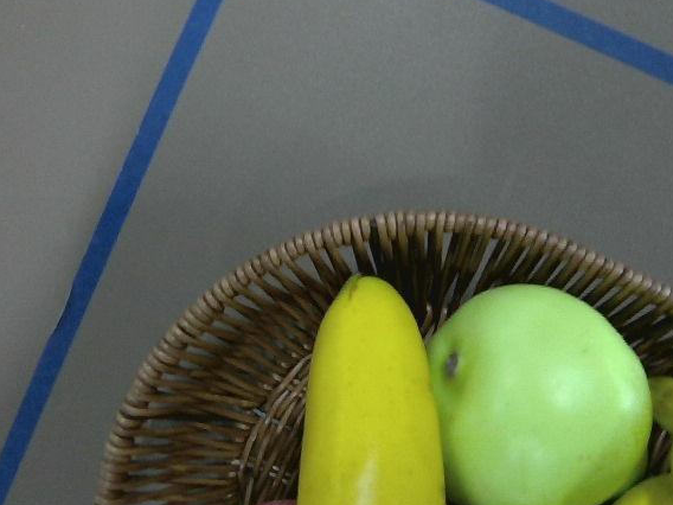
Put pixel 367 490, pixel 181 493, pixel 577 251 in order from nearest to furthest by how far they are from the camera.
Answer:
1. pixel 367 490
2. pixel 577 251
3. pixel 181 493

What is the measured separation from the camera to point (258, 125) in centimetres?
22.8

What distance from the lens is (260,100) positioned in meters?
0.227

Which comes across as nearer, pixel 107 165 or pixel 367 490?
pixel 367 490

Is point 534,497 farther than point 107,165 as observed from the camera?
No

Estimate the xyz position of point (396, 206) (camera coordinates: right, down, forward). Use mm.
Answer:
(25, -19, 225)

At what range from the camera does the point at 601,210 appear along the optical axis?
220mm

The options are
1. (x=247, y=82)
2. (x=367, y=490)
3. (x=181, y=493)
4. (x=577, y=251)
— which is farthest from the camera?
(x=247, y=82)

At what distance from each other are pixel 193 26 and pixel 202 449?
6.71 inches

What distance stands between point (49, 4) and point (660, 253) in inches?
10.77

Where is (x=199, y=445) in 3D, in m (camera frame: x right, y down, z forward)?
(-0.052, 0.074, 0.210)

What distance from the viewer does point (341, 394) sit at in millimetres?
156

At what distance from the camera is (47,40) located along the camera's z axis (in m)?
0.232

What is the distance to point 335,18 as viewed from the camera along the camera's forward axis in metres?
0.223

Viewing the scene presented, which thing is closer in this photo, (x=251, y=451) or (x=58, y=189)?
(x=251, y=451)

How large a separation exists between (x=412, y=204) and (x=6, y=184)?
0.575 feet

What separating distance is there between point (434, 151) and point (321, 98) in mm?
51

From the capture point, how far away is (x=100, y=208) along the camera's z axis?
235 mm

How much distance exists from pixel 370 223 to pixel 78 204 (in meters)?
0.132

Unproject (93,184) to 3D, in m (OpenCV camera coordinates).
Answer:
(-0.104, -0.029, 0.234)

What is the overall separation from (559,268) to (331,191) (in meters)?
0.094

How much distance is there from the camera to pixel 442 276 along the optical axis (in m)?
0.194

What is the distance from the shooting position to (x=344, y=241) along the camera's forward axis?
0.615 feet
